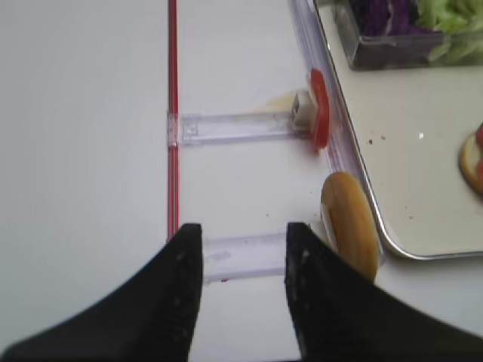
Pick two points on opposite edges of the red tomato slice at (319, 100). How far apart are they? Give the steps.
True span ≈ 8.1 cm
Opposite edges: (319, 70), (321, 147)
Apparent span = √((321 - 319)² + (147 - 70)²) = 77 px
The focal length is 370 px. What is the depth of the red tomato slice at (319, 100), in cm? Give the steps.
Depth = focal length · true span / apparent span = 370 · 8.1 / 77 = 38.9 cm
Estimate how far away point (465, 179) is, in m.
0.38
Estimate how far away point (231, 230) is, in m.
0.34
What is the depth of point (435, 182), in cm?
37.2
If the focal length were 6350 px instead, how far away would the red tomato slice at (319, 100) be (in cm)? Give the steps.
Depth = focal length · true span / apparent span = 6350 · 8.1 / 77 = 668.0 cm
